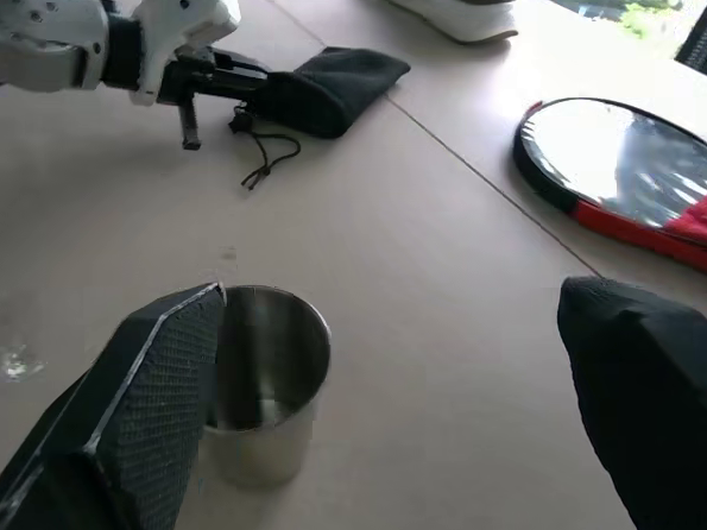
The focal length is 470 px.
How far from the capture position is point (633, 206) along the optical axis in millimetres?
356

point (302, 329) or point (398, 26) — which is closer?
point (302, 329)

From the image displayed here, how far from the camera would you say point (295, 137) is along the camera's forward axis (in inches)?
16.10

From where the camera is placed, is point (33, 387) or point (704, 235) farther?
point (704, 235)

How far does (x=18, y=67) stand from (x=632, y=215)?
42.2 centimetres

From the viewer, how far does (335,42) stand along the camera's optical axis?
54.8 centimetres

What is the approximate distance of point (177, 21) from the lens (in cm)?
29.6

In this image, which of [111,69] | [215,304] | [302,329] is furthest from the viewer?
[111,69]

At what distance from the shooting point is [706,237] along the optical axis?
0.325 meters

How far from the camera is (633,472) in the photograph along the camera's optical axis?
7.3 cm

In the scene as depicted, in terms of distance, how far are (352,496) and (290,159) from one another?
0.863 feet

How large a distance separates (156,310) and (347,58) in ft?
1.511

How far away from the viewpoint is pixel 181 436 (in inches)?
2.90

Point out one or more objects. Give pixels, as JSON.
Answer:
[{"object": "cup", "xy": [262, 382]}]

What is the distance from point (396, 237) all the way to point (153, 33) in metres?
0.210

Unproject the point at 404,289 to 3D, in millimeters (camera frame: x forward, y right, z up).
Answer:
(296, 32, -16)

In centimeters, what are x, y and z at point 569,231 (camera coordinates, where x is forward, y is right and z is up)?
(36.0, 16.6, 2.6)

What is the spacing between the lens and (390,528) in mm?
202
